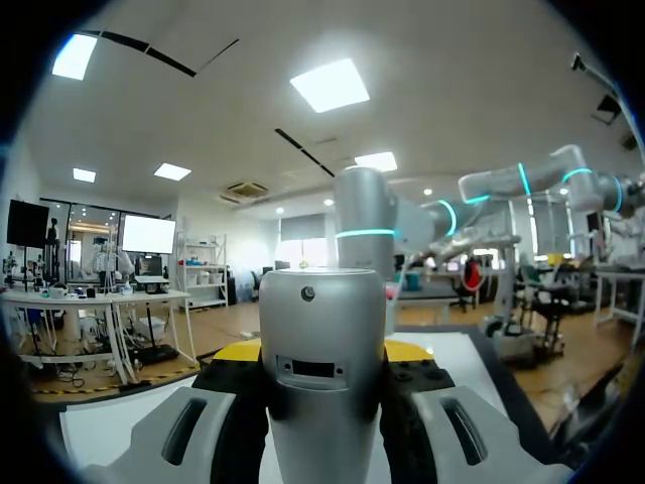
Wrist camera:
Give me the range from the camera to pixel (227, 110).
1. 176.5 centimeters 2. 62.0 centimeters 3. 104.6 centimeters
1
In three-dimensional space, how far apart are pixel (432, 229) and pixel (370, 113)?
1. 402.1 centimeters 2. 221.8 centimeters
2
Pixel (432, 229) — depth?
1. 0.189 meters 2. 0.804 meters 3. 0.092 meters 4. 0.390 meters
4
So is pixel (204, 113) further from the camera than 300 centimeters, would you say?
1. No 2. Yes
1
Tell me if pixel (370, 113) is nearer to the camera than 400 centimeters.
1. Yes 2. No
1
